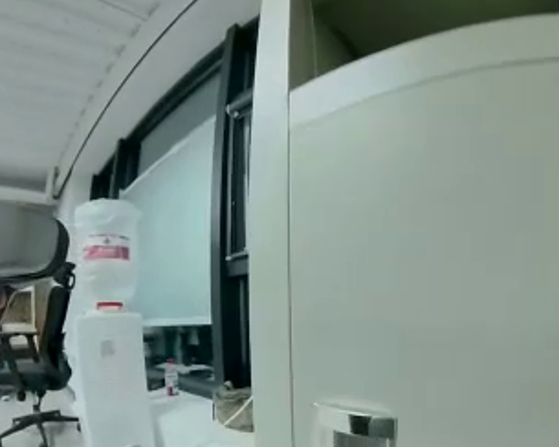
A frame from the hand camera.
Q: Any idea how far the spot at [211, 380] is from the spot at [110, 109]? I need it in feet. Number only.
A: 8.0
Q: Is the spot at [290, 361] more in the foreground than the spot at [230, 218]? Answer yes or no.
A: Yes.
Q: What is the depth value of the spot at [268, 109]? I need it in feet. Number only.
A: 0.6
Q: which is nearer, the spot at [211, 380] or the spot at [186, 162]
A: spot at [211, 380]
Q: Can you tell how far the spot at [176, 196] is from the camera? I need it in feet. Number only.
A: 6.0
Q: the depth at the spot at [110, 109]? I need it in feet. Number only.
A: 7.9
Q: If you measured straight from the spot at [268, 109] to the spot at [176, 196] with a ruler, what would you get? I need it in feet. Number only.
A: 5.9
